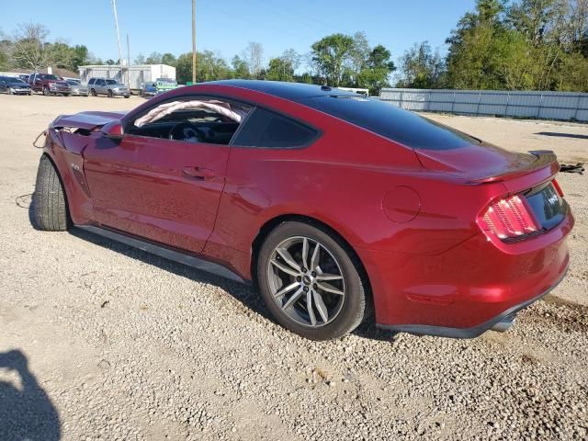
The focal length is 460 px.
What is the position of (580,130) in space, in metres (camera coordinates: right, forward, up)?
(14.45, 23.22, 4.57)

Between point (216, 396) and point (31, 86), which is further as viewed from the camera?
point (31, 86)

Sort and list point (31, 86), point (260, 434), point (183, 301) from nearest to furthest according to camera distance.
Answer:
point (260, 434), point (183, 301), point (31, 86)

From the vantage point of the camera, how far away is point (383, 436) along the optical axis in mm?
2100

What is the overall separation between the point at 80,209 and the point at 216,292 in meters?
1.58

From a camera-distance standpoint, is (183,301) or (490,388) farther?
(183,301)

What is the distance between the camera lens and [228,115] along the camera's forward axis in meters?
4.00

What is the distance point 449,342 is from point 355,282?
33.1 inches

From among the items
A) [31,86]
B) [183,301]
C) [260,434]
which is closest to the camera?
[260,434]

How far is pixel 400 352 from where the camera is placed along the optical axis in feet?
9.13

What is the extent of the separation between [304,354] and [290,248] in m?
0.64

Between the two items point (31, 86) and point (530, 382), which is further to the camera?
point (31, 86)

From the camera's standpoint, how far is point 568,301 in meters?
3.39

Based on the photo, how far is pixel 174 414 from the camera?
2.20 metres

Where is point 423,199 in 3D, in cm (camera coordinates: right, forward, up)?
(65, 230, 10)

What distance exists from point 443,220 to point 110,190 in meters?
2.68

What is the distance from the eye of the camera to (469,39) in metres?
49.4

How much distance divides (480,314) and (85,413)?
1971mm

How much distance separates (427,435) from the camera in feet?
6.92

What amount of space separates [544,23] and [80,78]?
201 ft

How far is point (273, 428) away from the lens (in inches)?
84.3

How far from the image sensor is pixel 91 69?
65812 millimetres

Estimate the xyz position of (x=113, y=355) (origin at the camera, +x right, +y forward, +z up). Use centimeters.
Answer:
(-104, 264, -77)
